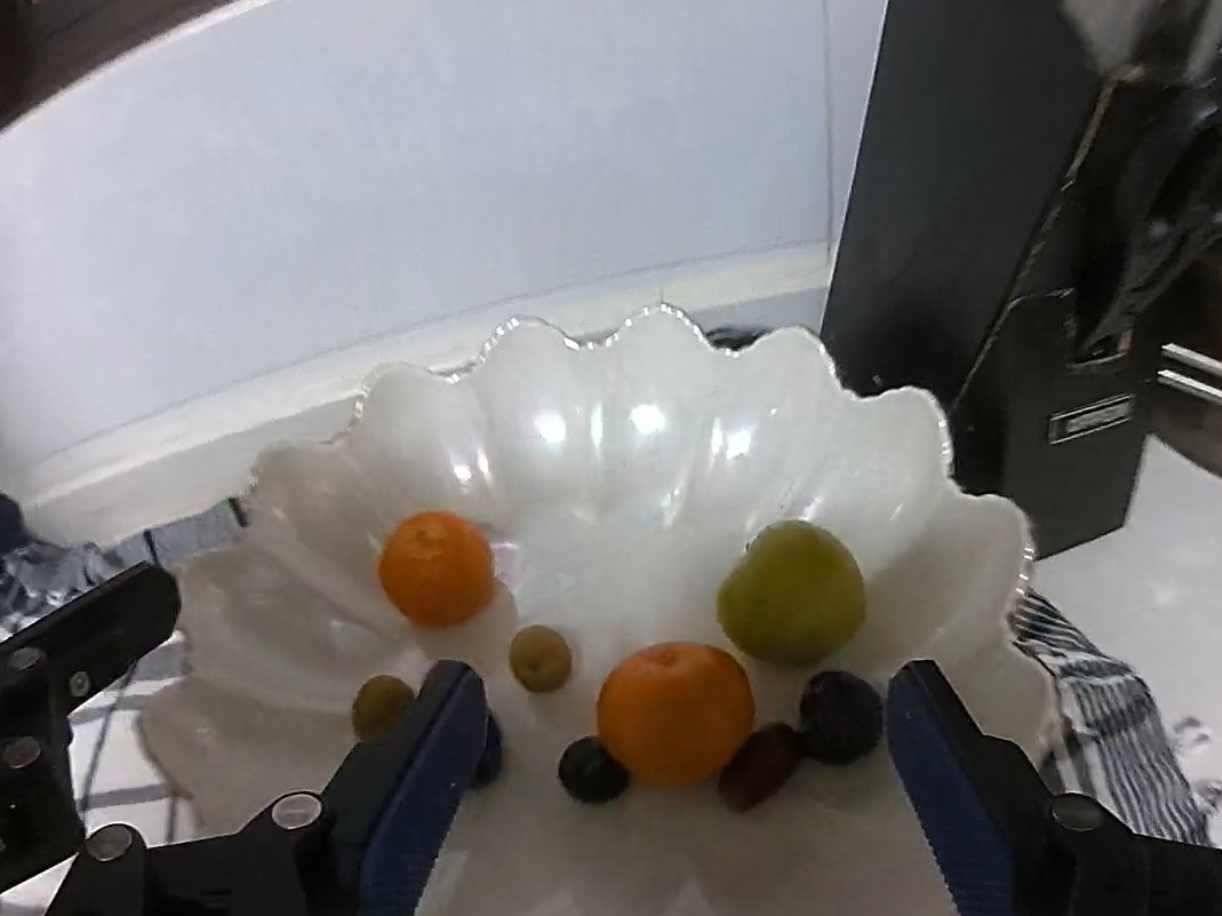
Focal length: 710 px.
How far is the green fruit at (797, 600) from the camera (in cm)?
22.3
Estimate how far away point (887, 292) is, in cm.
26.8
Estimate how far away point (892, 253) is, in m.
0.255
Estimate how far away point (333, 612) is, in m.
0.249
